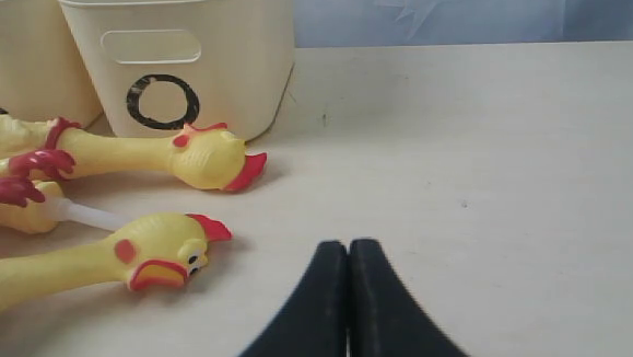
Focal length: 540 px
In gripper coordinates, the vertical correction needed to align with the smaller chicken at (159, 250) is 11 centimeters down.
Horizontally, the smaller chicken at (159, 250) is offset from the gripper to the left.
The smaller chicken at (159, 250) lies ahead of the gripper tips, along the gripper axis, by 19 centimeters.
